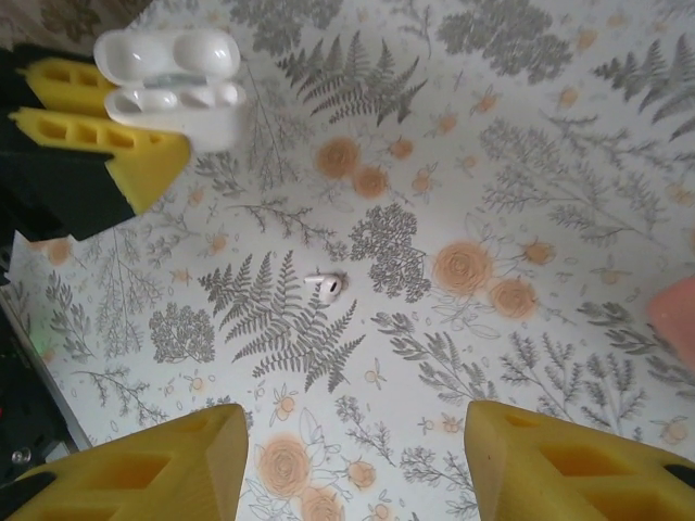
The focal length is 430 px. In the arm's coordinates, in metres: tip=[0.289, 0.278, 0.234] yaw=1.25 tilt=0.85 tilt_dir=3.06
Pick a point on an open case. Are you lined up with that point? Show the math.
Open case: at (174, 81)
Going straight down, the gripper lands at: (434, 424)
Error right in the image ~ -0.088 m
Error up in the image ~ 0.146 m
Image right, in the arm's axes = (cos(yaw), sin(yaw)) = (cos(1.25), sin(1.25)) = (0.315, 0.949)
Image up, in the arm's axes = (-sin(yaw), cos(yaw)) = (-0.949, 0.315)
Move = error right * image right + error up * image up = -0.088 * (0.315, 0.949) + 0.146 * (-0.949, 0.315) = (-0.166, -0.038) m
Goal = tip + move = (0.289, 0.278) + (-0.166, -0.038) = (0.123, 0.240) m
Length of the move = sqrt((-0.166)**2 + (-0.038)**2) = 0.170 m
Lined up (within 0.02 m)? 0.170 >= 0.02, so no
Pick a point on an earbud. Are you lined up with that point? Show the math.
Earbud: at (326, 284)
Going straight down, the gripper lands at: (434, 424)
Error right in the image ~ -0.072 m
Error up in the image ~ 0.102 m
Image right, in the arm's axes = (cos(yaw), sin(yaw)) = (cos(1.25), sin(1.25)) = (0.315, 0.949)
Image up, in the arm's axes = (-sin(yaw), cos(yaw)) = (-0.949, 0.315)
Move = error right * image right + error up * image up = -0.072 * (0.315, 0.949) + 0.102 * (-0.949, 0.315) = (-0.119, -0.036) m
Goal = tip + move = (0.289, 0.278) + (-0.119, -0.036) = (0.170, 0.242) m
Length of the move = sqrt((-0.119)**2 + (-0.036)**2) = 0.124 m
Lined up (within 0.02 m)? 0.124 >= 0.02, so no
